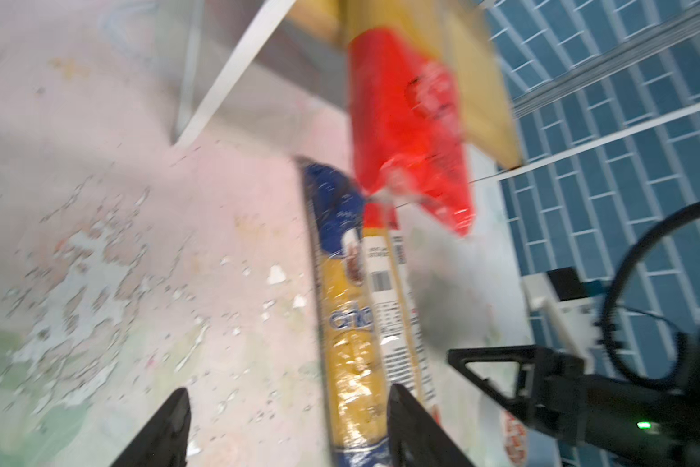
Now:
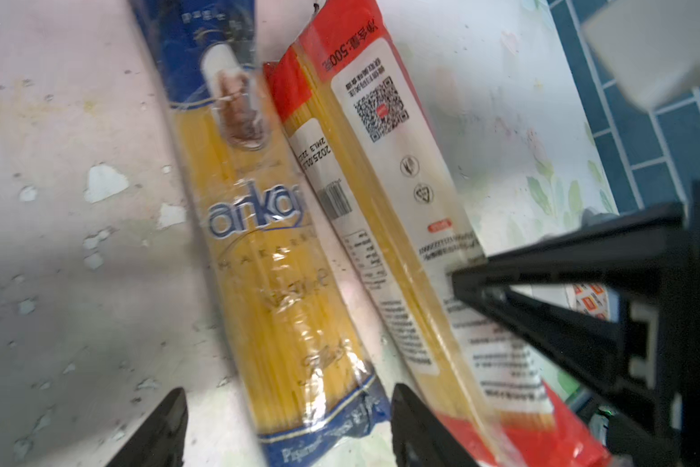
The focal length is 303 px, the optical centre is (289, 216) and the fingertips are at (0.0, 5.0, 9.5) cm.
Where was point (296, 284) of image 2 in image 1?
[370, 364]
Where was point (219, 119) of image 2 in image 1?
[346, 267]
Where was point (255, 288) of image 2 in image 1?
[349, 360]
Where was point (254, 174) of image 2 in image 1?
[357, 299]
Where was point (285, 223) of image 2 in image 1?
[367, 328]
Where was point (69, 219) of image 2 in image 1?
[259, 290]
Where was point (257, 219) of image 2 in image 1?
[356, 323]
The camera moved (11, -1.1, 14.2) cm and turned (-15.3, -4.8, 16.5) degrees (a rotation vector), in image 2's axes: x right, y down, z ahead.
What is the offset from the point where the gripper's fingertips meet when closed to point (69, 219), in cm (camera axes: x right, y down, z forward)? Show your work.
In image 1: (259, 290)
Lens distortion: small
With the camera's turn undone = (259, 290) rotated by (15.3, 4.8, -16.5) degrees = (295, 210)
Disparity in x = 295 - 69 = 226 px
Pixels from centre = 295 - 289 = 6 px
Depth = (focal length × move right - pixels from centre × move ahead) / disparity = (303 × 11 - 6 × 14.2) / 226 = (3333 - 85.2) / 226 = 3247.8 / 226 = 14.4 cm
Right of the camera = (x - centre x) × depth / focal length = (69 - 289) × 14.4 / 303 = -10.5 cm
Down from the camera = (y - centre y) × depth / focal length = (219 - 216) × 14.4 / 303 = 0.1 cm
From the fingertips = (right, down, depth) - fingertips = (-10.5, 0.1, 14.4) - (0.0, 5.0, 9.5) = (-10.5, -4.9, 4.9) cm
Is that point where the fingertips would close? no
